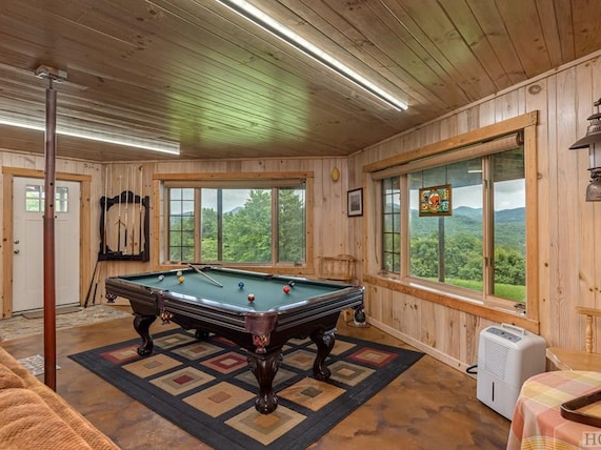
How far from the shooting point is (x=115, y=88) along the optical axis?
8.99ft

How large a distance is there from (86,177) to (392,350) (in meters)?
5.25

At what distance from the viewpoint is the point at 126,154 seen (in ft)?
16.9

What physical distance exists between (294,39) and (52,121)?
73.4 inches

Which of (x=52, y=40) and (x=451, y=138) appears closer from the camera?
(x=52, y=40)

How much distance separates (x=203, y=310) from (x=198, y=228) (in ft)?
10.8

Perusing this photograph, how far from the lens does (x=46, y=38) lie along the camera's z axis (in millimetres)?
2015

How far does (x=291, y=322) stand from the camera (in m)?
2.33

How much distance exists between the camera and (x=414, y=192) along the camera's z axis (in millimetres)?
3997

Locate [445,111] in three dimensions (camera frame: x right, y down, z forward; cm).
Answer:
(138, -107, 320)

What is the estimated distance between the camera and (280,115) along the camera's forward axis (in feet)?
11.0

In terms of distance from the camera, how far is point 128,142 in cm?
444

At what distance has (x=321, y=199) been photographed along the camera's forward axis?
17.0ft

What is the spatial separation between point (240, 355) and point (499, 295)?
8.30 feet

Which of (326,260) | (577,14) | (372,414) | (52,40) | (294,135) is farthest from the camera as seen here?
(326,260)

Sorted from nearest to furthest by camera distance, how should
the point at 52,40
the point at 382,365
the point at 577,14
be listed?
the point at 577,14 < the point at 52,40 < the point at 382,365

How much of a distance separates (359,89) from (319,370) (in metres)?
2.35

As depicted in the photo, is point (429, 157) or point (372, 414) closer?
point (372, 414)

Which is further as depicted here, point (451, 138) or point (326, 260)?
point (326, 260)

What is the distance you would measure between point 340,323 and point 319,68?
11.0 ft

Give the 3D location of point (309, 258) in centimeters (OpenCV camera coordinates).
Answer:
(15, 50, 518)

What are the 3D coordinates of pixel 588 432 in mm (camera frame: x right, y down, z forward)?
(813, 585, 935)

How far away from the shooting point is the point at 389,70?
2378 mm
